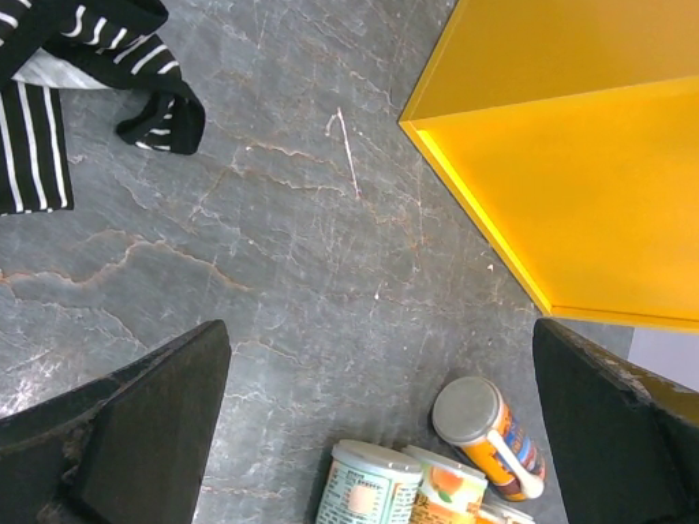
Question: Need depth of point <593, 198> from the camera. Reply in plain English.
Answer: 0.424 metres.

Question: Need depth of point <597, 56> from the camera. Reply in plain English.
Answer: 0.337 metres.

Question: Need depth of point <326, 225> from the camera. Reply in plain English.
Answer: 0.391 metres.

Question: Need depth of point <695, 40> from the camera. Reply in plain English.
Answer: 0.295 metres.

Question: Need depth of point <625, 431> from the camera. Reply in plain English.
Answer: 0.087 metres.

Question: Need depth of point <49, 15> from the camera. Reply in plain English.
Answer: 0.219 metres.

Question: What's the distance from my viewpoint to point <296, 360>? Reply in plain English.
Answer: Close to 0.377 metres.

